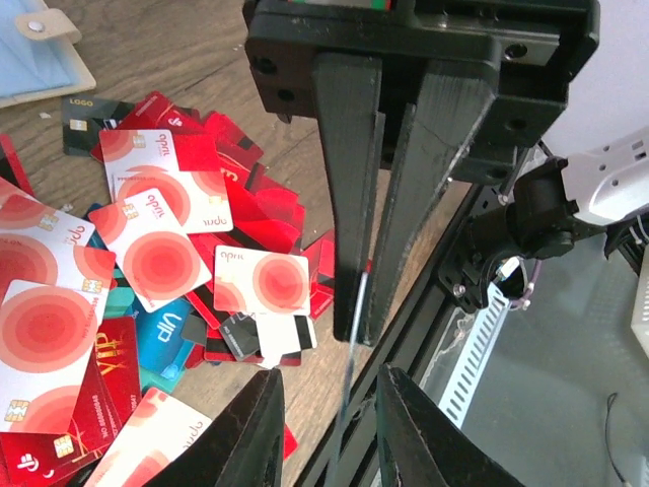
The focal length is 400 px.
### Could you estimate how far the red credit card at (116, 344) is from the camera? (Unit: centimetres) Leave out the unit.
26.9

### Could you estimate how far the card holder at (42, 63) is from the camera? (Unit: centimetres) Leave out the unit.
29.5

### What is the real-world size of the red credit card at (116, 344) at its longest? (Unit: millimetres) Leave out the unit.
69

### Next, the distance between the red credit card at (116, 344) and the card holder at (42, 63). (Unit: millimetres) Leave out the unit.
218

